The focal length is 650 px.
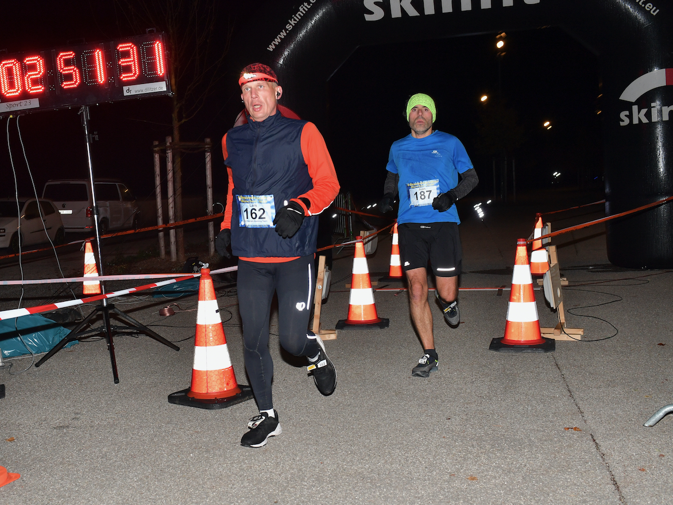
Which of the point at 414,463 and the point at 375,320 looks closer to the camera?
the point at 414,463

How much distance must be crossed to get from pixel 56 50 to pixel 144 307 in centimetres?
355

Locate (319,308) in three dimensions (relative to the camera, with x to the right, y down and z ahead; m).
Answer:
(-0.17, 0.54, 6.32)

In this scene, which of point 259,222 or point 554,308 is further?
point 554,308

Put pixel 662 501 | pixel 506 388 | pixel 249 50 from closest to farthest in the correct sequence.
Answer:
pixel 662 501, pixel 506 388, pixel 249 50

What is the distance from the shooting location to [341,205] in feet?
57.0

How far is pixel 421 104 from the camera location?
5.39 m

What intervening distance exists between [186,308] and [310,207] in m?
4.94

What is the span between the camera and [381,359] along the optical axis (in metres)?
5.58

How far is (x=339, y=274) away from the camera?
10.8 meters

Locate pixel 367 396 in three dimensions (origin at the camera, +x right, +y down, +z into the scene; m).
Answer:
(0.22, 1.02, 4.59)

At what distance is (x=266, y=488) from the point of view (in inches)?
126

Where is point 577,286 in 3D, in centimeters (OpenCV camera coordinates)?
(323, 46, 870)

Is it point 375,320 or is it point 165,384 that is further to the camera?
point 375,320

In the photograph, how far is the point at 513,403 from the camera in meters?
4.31

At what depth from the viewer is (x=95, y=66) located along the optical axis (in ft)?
19.1

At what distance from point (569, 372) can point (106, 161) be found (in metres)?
38.8

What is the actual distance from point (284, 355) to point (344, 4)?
209 inches

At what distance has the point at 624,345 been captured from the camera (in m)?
5.65

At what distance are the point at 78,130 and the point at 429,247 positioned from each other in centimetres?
3502

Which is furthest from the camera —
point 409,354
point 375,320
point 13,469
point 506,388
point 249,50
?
point 249,50

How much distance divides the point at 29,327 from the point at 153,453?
3296 mm

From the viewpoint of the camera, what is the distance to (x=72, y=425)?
13.8ft
